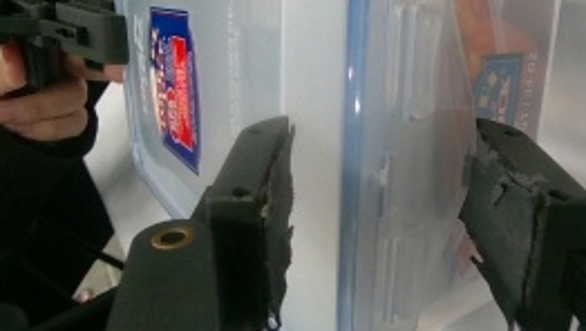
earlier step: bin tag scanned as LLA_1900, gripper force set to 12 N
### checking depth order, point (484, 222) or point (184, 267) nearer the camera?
That's point (184, 267).

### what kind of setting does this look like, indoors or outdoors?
looks like indoors

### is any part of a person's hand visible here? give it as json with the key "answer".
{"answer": "yes"}

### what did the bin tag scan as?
the bin tag scanned as LLA_1900.

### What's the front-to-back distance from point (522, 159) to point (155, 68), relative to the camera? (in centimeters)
Point (155, 68) is 12.5 cm farther back.

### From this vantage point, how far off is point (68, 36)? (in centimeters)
Around 24.0 cm.

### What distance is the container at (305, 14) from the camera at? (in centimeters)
Its depth is about 9.0 cm.

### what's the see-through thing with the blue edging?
it's a clear plastic storage container.

